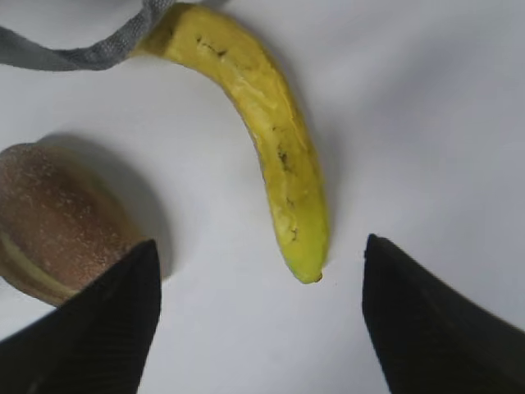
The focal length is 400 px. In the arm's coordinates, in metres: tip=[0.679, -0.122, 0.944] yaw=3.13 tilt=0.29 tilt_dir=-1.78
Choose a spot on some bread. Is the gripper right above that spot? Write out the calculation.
Bread: at (57, 222)
Spot straight below the gripper: (243, 187)
Gap right in the picture ~ -0.098 m
Gap up in the picture ~ -0.007 m
Picture right, in the arm's axes = (cos(yaw), sin(yaw)) = (cos(3.13), sin(3.13)) = (-1.000, 0.012)
Picture up, in the arm's axes = (-sin(yaw), cos(yaw)) = (-0.012, -1.000)
Move = gap right * picture right + gap up * picture up = -0.098 * (-1.000, 0.012) + (-0.007) * (-0.012, -1.000) = (0.098, 0.006) m
New position = tip + move = (0.679, -0.122) + (0.098, 0.006) = (0.777, -0.116) m
Distance to move = sqrt(0.098**2 + 0.006**2) = 0.098 m
Lined up (within 0.02 m)? 0.098 >= 0.02, so no
